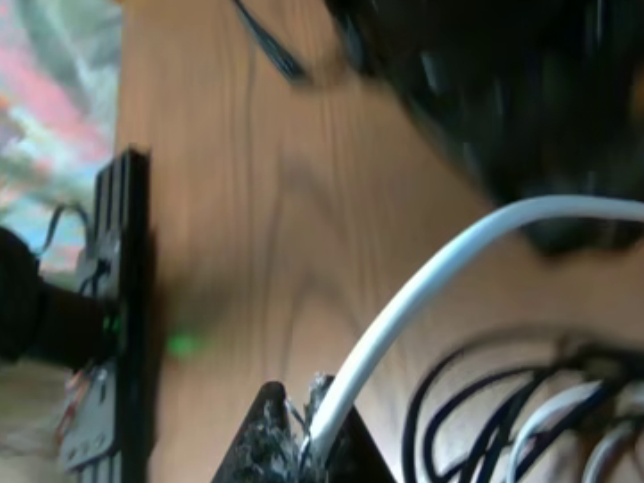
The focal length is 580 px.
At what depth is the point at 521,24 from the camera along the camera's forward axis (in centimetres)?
15.4

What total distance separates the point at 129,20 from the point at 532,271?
69.2 cm

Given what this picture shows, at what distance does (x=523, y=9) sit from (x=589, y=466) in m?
0.18

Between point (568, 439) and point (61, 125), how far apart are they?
100.2 centimetres

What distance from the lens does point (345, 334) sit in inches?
13.55

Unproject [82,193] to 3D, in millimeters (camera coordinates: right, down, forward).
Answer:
(-488, -98, 1149)

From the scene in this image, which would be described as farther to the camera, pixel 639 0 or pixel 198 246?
pixel 198 246

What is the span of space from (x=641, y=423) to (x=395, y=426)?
0.369 ft

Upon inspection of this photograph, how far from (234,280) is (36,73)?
71.0 centimetres

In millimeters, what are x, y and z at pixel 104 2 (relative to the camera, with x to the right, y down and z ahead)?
(-328, -360, 844)

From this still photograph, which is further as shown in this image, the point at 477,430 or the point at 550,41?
the point at 477,430

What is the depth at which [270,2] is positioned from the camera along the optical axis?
54.4 cm

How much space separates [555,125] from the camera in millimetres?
157

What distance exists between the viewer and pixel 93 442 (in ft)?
1.36

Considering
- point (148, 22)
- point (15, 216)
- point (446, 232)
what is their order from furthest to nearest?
point (15, 216)
point (148, 22)
point (446, 232)

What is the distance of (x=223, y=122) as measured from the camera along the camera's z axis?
0.52 m

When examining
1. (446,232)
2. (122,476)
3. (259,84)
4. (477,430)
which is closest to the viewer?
(477,430)

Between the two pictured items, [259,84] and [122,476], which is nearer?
[122,476]

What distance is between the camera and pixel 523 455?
0.845ft

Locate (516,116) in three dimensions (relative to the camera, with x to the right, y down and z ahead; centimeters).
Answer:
(5.2, -3.4, 16.0)

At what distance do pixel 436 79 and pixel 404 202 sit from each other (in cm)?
18.8

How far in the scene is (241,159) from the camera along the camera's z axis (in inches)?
18.77

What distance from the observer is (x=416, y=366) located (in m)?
0.31
